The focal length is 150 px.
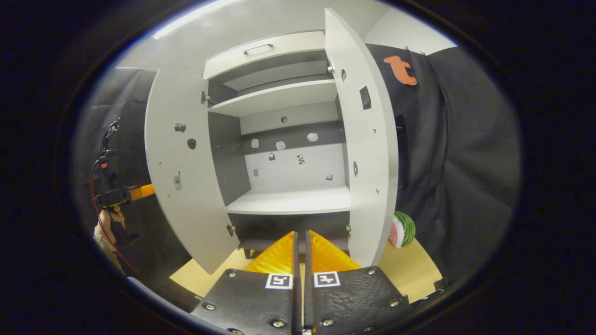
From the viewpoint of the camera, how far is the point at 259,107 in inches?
19.99

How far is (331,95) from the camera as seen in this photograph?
451 millimetres

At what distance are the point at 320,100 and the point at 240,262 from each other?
907 mm

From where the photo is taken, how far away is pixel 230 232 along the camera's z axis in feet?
1.620

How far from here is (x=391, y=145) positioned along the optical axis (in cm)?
14.8

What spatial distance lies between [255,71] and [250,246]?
789mm

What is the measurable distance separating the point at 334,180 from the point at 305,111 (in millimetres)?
352

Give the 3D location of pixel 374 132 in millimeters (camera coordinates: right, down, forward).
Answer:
(104, -61, 180)

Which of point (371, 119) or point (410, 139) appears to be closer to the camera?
point (371, 119)

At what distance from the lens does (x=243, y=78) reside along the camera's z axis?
44.9 centimetres

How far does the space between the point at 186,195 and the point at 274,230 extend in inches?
17.13

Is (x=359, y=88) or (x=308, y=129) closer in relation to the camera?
(x=359, y=88)

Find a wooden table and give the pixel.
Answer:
(412,270)

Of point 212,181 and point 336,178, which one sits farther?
point 336,178

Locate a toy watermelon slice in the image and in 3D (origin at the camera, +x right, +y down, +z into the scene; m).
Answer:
(401,230), at (0.463, 0.304, 0.504)

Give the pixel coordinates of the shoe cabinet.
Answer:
[279, 46]

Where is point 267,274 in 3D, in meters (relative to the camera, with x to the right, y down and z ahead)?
(-0.019, 0.069, 0.066)

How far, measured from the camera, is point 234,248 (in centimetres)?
49.7

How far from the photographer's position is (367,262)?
22.5cm

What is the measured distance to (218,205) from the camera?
0.452m
